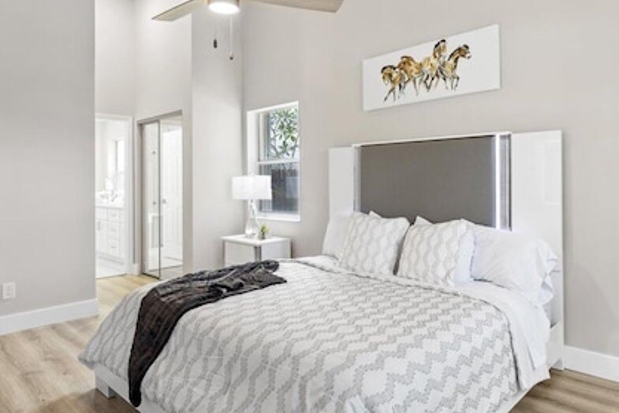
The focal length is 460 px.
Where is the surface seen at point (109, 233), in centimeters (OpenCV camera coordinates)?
(-289, 39, 679)

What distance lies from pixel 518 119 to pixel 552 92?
0.28 m

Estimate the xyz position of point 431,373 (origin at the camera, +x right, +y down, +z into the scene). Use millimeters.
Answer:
(482, 656, 1840)

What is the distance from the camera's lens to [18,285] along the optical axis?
407 cm

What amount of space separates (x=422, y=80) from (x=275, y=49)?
6.33 ft

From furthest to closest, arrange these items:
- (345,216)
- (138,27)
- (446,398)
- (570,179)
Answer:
(138,27)
(345,216)
(570,179)
(446,398)

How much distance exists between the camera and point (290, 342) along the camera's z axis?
1.86 m

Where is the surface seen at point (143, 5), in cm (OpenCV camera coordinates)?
(-210, -255, 578)

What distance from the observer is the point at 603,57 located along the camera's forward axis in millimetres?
2826

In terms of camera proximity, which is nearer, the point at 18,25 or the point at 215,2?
the point at 215,2

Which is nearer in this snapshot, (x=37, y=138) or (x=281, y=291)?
(x=281, y=291)

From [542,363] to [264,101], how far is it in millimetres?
3746

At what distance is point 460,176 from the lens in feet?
11.2

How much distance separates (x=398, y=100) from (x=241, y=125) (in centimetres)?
223

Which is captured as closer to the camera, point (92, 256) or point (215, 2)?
point (215, 2)

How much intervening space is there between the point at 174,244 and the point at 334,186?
2672 millimetres

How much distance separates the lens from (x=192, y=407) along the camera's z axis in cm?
204

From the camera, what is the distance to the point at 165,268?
6.06m

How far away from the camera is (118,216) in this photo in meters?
6.48

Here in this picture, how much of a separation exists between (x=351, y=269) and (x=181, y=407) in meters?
1.49

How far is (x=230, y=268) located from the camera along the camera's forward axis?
10.3 feet

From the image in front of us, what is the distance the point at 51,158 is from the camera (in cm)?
421

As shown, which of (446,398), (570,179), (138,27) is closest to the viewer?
(446,398)
